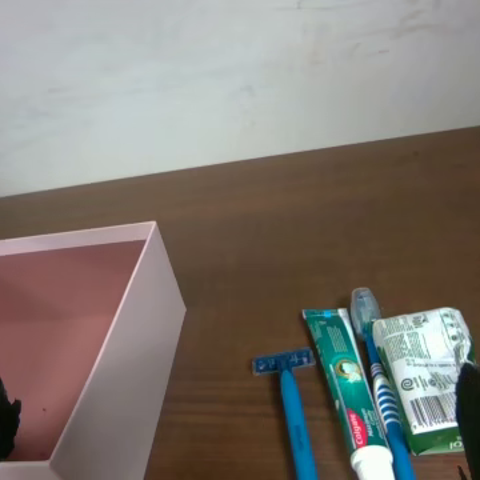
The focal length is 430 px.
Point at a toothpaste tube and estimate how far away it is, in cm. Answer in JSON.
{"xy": [371, 459], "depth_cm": 21.9}
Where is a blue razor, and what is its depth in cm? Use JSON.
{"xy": [270, 364], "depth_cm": 30.1}
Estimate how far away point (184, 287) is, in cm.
40.9
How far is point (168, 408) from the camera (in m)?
0.30
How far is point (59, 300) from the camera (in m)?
0.39
